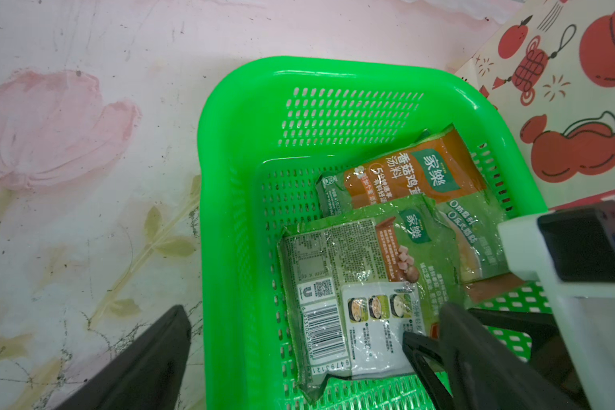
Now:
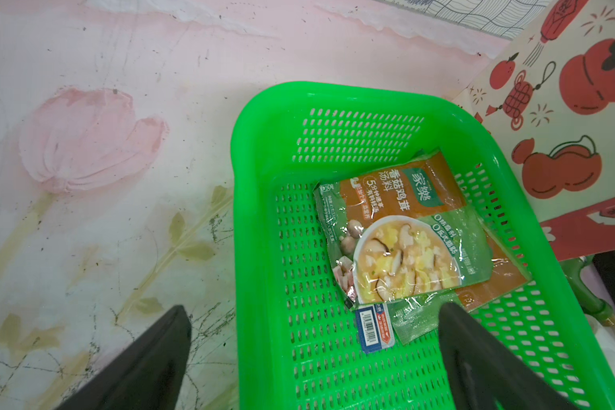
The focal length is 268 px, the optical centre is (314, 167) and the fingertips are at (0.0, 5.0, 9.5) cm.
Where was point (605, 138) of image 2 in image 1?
out of view
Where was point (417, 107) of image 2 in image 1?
[415, 82]
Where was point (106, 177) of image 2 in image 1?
[72, 170]
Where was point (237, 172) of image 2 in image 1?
[204, 162]
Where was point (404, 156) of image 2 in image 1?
[406, 137]
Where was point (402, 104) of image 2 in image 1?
[398, 79]
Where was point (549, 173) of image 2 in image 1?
[563, 155]
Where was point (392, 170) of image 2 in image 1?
[401, 154]
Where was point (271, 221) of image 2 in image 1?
[256, 212]
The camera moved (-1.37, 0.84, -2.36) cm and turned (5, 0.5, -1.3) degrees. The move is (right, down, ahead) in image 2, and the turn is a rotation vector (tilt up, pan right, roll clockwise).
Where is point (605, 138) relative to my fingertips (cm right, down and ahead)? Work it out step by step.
In image 1: out of view, so can't triangulate
Estimated depth ≈ 20.8 cm
Right of the camera ≈ 22.7 cm
Down from the camera ≈ -2.1 cm
From the fingertips = (right, down, depth) - fingertips = (22.7, -2.1, 20.8) - (0.0, 5.0, 9.5) = (22.7, -7.1, 11.3) cm
Would closing now pinch that exact spot? no
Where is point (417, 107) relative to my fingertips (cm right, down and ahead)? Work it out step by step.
In image 1: (415, 82)
Lens distortion: small
Without the rotation = (415, 82) rotated by (-5, -0.5, 1.3) degrees = (412, 110)
Parallax in x = 412 - 417 = -5 px, too small to triangulate
Estimated depth ≈ 26.6 cm
Right of the camera ≈ 10.3 cm
Down from the camera ≈ -5.6 cm
From the fingertips = (right, down, depth) - fingertips = (10.3, -5.6, 26.6) - (0.0, 5.0, 9.5) = (10.3, -10.6, 17.1) cm
Would closing now pinch that exact spot? no
